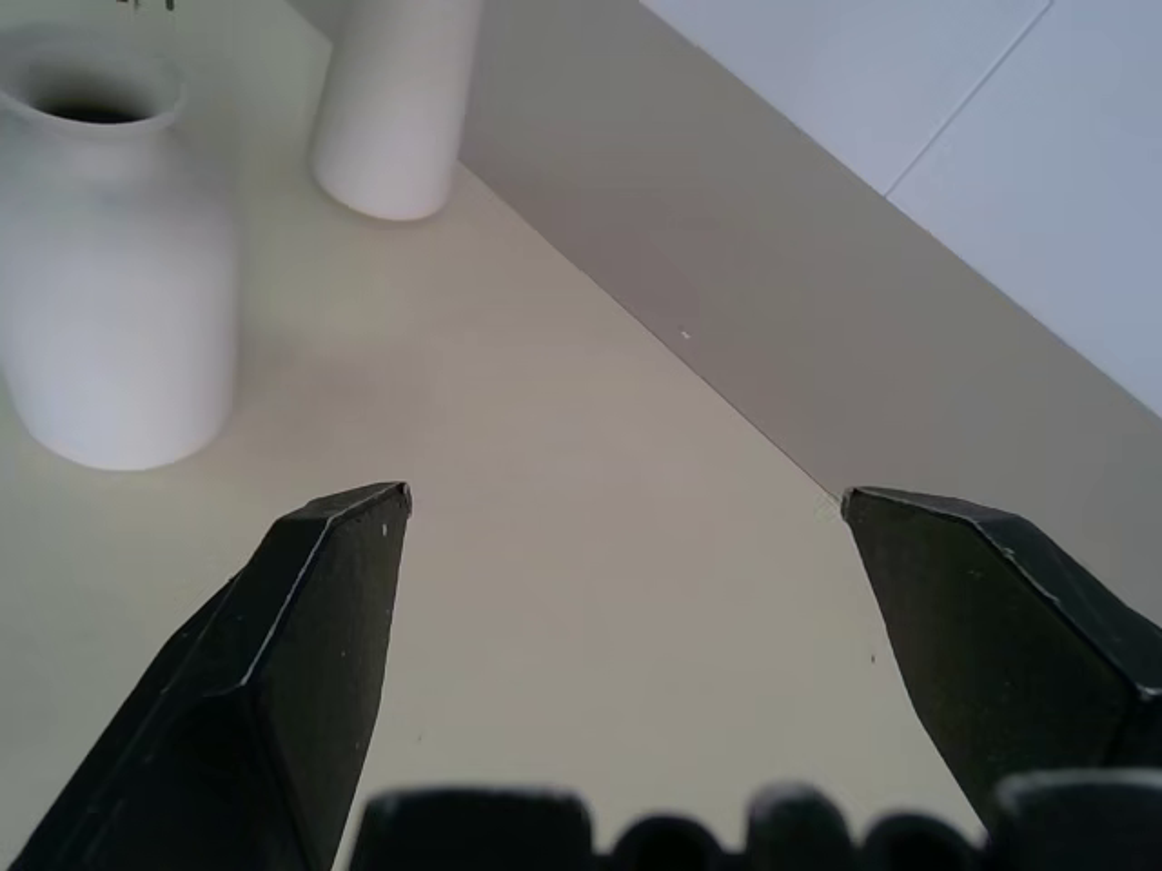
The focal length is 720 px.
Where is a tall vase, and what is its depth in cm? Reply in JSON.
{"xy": [391, 109], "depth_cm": 36.0}
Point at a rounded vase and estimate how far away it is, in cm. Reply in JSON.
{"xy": [109, 273], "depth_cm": 20.4}
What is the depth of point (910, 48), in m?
0.637
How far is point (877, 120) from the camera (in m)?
0.679
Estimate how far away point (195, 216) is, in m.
0.213
